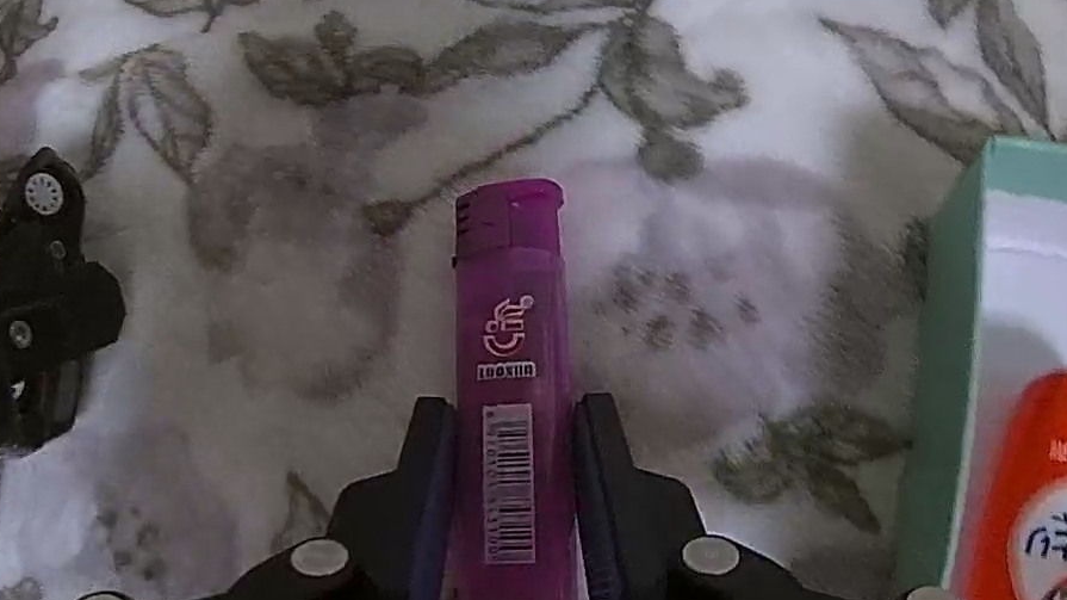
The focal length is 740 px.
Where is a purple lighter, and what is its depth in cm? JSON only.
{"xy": [513, 530], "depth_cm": 11.3}
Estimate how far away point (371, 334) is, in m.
0.142
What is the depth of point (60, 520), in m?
0.135
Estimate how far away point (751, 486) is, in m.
0.118
